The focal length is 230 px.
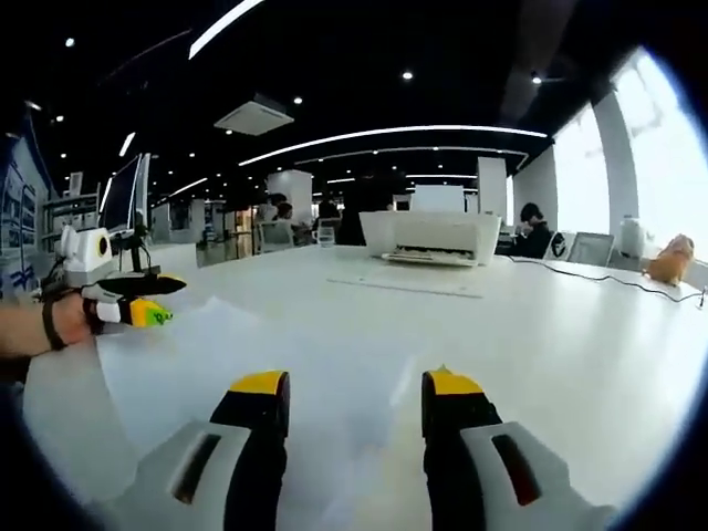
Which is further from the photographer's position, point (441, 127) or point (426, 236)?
point (441, 127)

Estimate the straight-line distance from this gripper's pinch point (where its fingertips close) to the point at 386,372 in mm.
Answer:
57

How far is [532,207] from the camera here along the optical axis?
6.302 feet

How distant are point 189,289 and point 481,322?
52.8 centimetres

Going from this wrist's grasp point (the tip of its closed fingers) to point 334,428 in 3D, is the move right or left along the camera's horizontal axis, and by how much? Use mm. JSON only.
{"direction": "left", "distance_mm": 23}

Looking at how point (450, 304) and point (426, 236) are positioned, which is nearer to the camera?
point (450, 304)

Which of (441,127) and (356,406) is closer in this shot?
(356,406)

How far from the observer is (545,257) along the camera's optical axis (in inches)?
70.44

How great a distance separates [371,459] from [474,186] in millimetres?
6482

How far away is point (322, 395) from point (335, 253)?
0.749 metres

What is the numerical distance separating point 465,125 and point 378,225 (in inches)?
151.67

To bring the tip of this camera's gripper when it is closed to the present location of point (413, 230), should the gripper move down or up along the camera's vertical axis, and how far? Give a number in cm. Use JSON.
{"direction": "up", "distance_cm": 17.3}

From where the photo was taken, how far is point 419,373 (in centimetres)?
17.1

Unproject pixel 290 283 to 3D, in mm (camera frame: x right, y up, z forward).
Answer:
(-128, -29, 452)

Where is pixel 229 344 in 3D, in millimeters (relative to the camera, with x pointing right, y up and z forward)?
(-129, -78, 208)

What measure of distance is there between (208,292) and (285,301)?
17.7cm

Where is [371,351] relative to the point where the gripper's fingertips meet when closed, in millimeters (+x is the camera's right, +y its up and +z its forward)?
(4, -22, 82)

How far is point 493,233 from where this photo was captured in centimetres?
56.3

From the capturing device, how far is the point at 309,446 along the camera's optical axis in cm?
10.1

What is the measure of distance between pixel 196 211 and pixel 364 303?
6.111 m

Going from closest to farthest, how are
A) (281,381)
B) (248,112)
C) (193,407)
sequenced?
(281,381) < (193,407) < (248,112)

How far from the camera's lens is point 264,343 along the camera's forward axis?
0.219m

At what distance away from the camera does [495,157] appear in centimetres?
444.2

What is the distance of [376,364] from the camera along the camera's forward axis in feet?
0.613

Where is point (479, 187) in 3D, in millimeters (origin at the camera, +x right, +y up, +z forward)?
(2967, 1940, 4732)

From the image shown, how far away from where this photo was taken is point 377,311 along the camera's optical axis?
12.16 inches

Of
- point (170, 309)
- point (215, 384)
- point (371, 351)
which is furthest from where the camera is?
point (170, 309)
